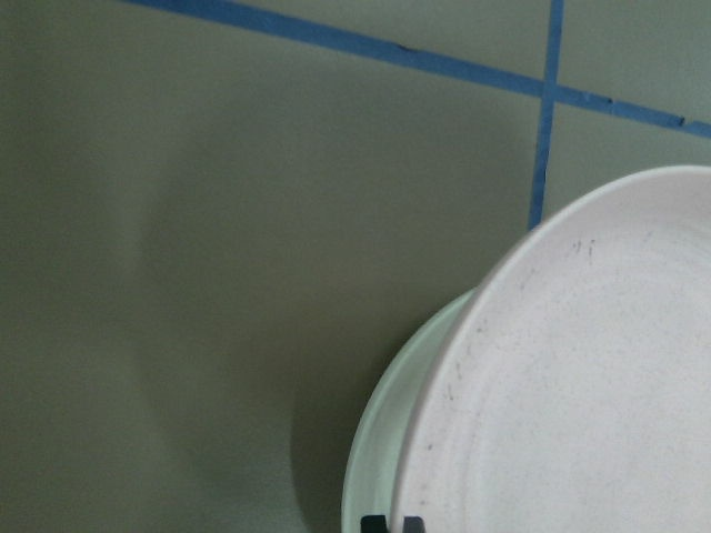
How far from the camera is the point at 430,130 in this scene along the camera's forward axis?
0.862 feet

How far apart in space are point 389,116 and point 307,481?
18.3 centimetres

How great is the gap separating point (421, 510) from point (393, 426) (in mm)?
71

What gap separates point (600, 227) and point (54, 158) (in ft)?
0.664

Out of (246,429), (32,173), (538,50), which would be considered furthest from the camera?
(538,50)

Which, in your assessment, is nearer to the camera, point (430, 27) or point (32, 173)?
point (32, 173)

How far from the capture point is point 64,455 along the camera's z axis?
0.673 feet

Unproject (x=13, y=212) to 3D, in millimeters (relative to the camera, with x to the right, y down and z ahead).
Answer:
(-125, -21, 189)

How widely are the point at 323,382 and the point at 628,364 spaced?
0.438ft

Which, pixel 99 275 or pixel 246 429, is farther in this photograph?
pixel 246 429

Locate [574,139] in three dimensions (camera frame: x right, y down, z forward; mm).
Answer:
(130, -77, 307)

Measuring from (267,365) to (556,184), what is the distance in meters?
0.196

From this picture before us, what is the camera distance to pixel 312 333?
0.810ft

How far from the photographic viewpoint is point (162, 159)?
20.9 centimetres

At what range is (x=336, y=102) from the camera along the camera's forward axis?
23.9 cm

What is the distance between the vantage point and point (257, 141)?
0.225 meters

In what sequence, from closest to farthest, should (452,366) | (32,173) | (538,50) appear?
(452,366), (32,173), (538,50)

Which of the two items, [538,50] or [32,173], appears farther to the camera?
[538,50]

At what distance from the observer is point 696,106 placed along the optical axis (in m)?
0.354

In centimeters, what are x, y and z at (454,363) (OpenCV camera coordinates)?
(3.2, 3.0, 16.7)

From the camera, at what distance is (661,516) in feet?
0.681

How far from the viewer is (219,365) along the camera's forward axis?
229mm

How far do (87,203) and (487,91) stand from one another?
0.202 meters
